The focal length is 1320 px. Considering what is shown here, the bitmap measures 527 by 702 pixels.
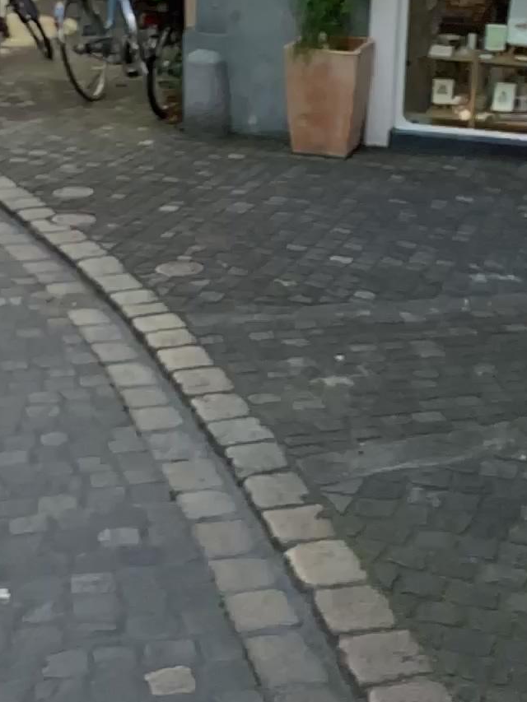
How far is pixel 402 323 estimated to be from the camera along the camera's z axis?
15.4 ft

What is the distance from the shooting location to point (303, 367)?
13.9ft

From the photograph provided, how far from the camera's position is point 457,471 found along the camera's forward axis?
3431 mm

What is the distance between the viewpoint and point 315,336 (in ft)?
14.9

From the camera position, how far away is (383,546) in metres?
3.05

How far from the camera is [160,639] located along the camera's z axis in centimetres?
273

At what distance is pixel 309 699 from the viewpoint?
2.54m

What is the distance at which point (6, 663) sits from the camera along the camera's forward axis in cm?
262
